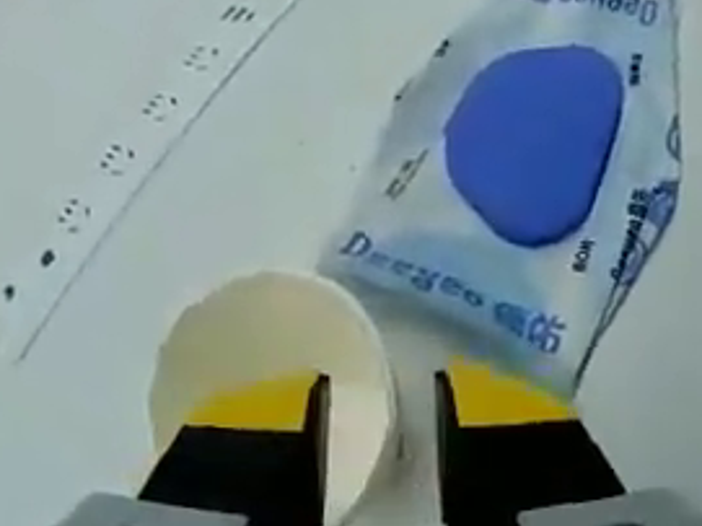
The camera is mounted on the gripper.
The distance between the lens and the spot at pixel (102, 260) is 0.266 metres.
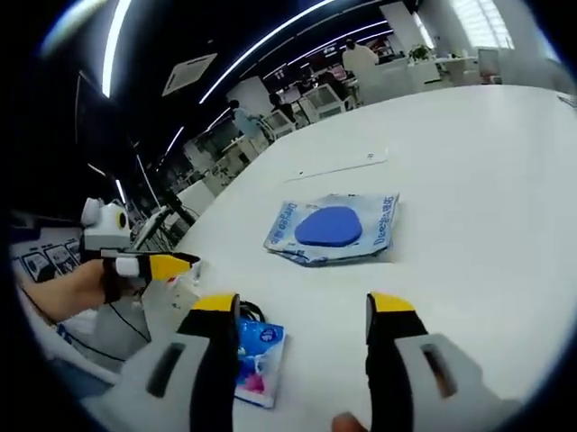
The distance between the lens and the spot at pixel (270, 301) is 0.238 metres.
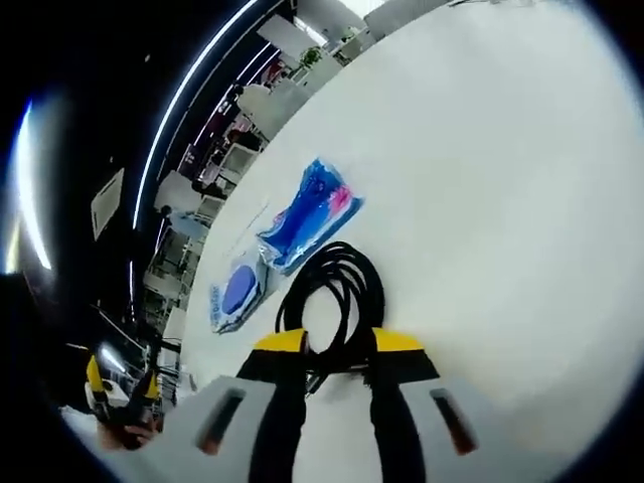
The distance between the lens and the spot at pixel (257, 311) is 0.260 metres.
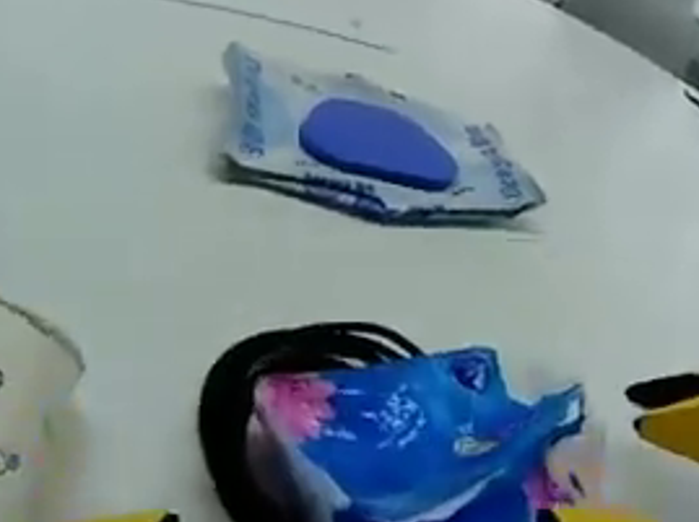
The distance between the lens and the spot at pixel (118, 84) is 0.308 metres.
